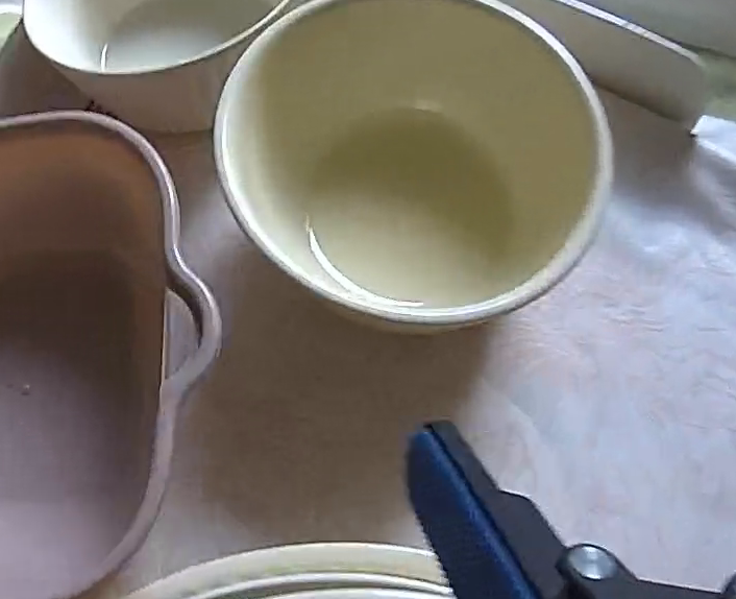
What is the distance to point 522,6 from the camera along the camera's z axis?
21.3 centimetres

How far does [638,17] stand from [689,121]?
27.4cm

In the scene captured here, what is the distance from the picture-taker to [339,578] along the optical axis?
0.140 m

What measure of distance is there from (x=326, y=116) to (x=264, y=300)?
0.199ft

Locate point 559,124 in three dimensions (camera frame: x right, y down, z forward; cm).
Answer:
(5.7, -4.7, 17.3)

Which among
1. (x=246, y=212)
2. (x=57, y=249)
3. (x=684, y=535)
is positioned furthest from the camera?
(x=57, y=249)

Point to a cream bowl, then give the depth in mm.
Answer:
(412, 164), 204 mm

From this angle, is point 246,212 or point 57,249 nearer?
point 246,212

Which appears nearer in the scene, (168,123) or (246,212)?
(246,212)

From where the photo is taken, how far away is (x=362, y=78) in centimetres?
19.4

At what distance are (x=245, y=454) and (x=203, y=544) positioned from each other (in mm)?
29

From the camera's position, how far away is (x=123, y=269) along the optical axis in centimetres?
19.1

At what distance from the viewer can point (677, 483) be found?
6.94 inches

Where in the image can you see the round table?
(735, 404)

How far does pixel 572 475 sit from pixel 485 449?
0.029 metres

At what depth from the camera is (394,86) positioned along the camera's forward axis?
200 millimetres

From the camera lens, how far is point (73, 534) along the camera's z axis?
0.163 metres

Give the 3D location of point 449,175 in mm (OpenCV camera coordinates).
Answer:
(27, -39, 203)

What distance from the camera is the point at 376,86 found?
0.650 ft
